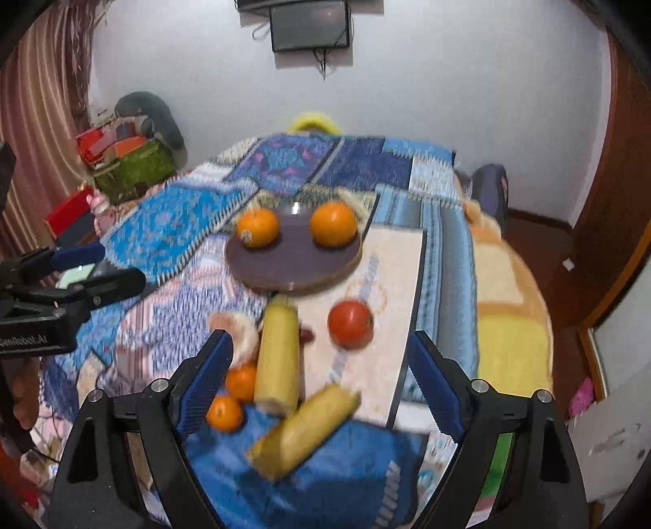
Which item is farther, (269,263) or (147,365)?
(269,263)

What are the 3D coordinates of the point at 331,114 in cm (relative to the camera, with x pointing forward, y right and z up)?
(119.5, 6.9, 84.9)

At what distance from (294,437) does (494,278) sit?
33.1 centimetres

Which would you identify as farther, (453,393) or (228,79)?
(228,79)

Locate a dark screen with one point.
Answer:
[311,24]

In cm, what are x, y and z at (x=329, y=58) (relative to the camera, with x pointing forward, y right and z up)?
(95.5, 5.5, 108.6)

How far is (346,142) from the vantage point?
0.64 meters

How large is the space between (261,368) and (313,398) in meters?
0.05

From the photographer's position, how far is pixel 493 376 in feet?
0.68

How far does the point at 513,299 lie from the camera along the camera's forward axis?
27.8cm

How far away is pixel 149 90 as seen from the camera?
1.07m

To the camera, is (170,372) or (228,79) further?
(228,79)

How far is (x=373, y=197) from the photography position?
46.8cm

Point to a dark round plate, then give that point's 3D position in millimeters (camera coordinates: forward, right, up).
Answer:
[293,260], at (343, -34, 12)

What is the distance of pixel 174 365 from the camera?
0.746ft

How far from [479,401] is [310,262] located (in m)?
0.29

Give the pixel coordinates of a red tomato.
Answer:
[349, 324]

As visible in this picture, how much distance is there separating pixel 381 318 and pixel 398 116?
1.28 metres

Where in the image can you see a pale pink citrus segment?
(240, 333)

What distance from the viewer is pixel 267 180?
51.7 cm

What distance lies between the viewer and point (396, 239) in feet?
1.21
